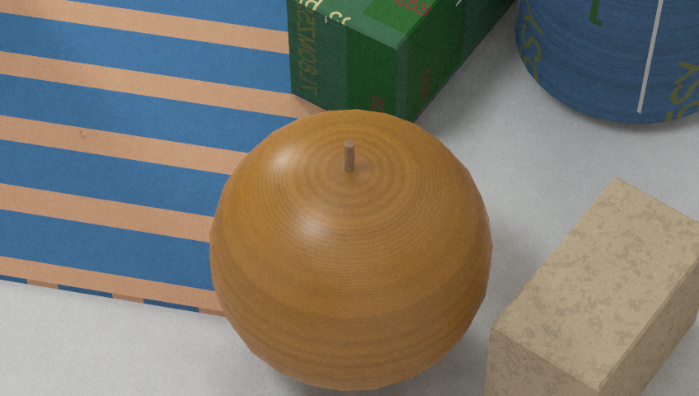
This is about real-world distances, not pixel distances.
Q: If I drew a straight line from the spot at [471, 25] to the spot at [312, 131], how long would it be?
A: The spot at [471, 25] and the spot at [312, 131] sit about 11.1 centimetres from each other.
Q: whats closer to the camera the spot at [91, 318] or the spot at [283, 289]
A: From the camera's viewpoint, the closer of the spot at [91, 318] and the spot at [283, 289] is the spot at [283, 289].
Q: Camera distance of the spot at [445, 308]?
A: From the viewpoint of this photo, the spot at [445, 308] is 42.9 centimetres away.
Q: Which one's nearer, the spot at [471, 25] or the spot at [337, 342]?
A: Out of the spot at [471, 25] and the spot at [337, 342], closest to the camera is the spot at [337, 342].
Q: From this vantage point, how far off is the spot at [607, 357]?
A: Measured from the camera, the spot at [607, 357] is 42.7 centimetres away.
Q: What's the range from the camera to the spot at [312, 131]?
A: The distance from the camera to the spot at [312, 131] is 43.9 centimetres.
